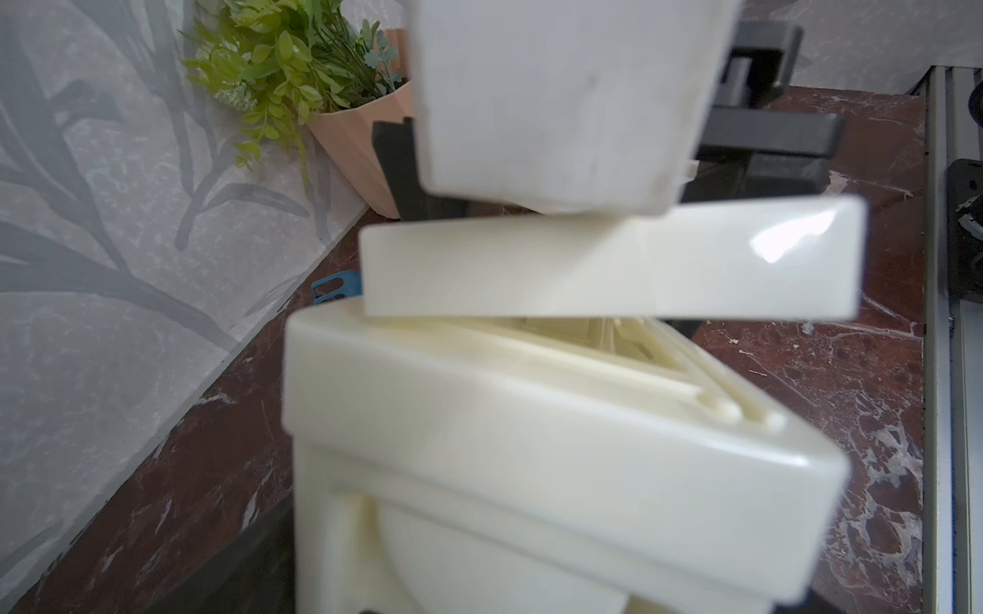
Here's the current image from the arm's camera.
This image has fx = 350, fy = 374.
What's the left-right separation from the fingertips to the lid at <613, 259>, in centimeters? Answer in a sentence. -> The left/right displacement of the lid at <613, 259> relative to the tool tip is 1.9 cm to the right.
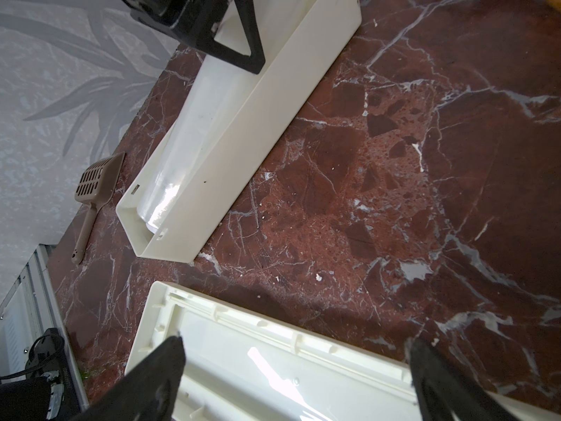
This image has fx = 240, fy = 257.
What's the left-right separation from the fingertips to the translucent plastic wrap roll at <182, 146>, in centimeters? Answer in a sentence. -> The left/right displacement of the translucent plastic wrap roll at <182, 146> relative to the tool tip is 11.4 cm to the left.
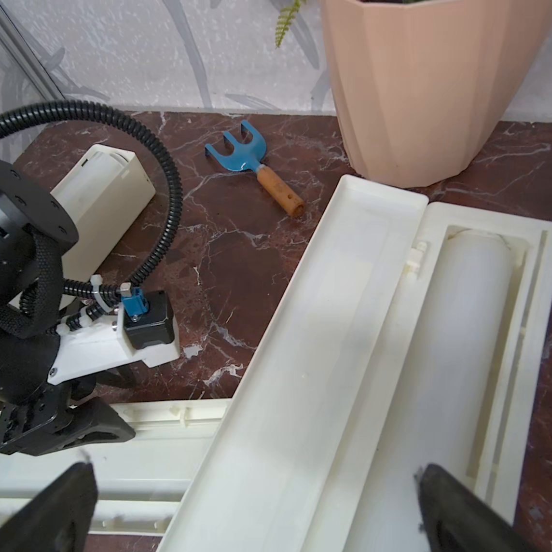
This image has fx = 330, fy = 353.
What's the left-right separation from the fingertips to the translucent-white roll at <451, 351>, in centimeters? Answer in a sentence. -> The left/right displacement of the translucent-white roll at <451, 351> relative to the tool tip is 13.9 cm to the right.
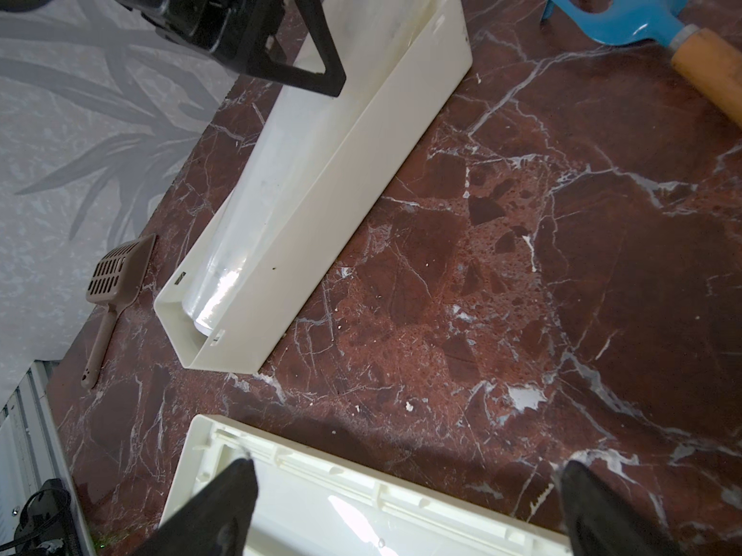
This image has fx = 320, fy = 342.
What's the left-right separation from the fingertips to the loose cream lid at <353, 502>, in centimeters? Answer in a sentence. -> The left/right displacement of the loose cream lid at <353, 502> relative to the tool tip is 3.5 cm to the left.
